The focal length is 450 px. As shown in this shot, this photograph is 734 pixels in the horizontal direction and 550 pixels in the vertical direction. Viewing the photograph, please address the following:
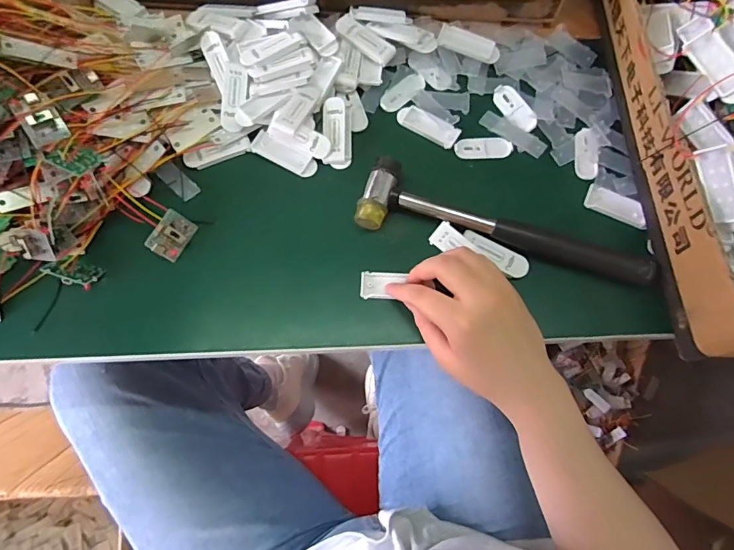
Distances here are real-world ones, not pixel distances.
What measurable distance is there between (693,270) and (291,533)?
0.441 metres

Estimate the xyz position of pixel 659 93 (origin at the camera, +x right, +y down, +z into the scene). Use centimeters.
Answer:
(21.1, -13.1, 32.1)

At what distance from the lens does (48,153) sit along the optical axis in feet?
1.134

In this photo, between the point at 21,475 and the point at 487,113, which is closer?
the point at 487,113

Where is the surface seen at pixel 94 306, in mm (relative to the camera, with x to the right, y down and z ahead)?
(-215, 25, 360)

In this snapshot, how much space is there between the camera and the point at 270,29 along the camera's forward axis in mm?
404

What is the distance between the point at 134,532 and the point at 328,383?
1.904ft

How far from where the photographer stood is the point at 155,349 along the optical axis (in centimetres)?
35.0

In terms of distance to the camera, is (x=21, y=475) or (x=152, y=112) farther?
(x=21, y=475)

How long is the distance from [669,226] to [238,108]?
0.354 m

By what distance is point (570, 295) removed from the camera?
0.365m

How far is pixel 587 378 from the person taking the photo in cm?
99.1

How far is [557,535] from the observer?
0.355 m

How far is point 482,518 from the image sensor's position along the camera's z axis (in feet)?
1.410

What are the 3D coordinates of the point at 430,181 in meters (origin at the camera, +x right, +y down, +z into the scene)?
(0.055, -0.081, 0.389)

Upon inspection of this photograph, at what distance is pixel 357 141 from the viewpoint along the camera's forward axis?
400 millimetres

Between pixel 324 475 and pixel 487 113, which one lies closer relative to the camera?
pixel 487 113

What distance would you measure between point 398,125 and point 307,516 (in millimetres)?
416

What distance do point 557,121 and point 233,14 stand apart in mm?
307

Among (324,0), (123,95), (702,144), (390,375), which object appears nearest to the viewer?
(702,144)

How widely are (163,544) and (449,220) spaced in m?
0.420

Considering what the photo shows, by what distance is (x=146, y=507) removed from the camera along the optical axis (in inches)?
17.95

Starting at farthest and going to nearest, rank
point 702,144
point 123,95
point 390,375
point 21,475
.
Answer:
point 21,475 > point 390,375 > point 123,95 > point 702,144
